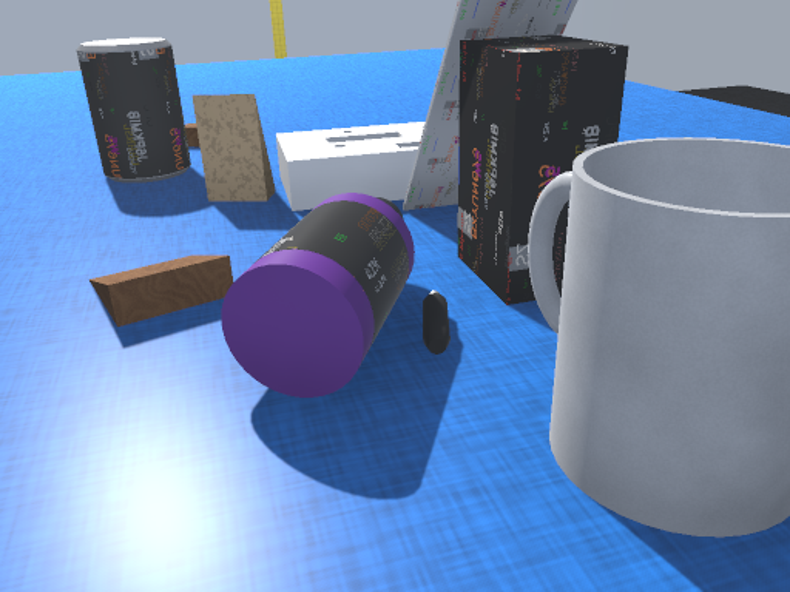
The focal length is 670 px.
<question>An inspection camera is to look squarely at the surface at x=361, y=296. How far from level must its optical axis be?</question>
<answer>26°</answer>
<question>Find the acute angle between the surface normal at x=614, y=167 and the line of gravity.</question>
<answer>90°</answer>
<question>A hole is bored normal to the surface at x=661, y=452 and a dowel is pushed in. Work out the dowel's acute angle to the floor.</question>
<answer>0°</answer>
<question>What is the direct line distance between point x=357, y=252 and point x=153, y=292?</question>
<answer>125 millimeters</answer>
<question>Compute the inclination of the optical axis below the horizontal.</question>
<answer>26°</answer>
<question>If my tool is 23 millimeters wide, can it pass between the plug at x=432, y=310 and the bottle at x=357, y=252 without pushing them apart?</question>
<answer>no</answer>
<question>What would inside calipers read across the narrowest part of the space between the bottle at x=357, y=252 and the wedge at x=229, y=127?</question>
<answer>155 millimeters</answer>
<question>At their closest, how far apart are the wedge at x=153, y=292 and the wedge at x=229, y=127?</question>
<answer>108 millimeters</answer>
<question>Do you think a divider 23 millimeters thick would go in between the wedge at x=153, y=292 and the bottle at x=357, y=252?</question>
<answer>yes</answer>
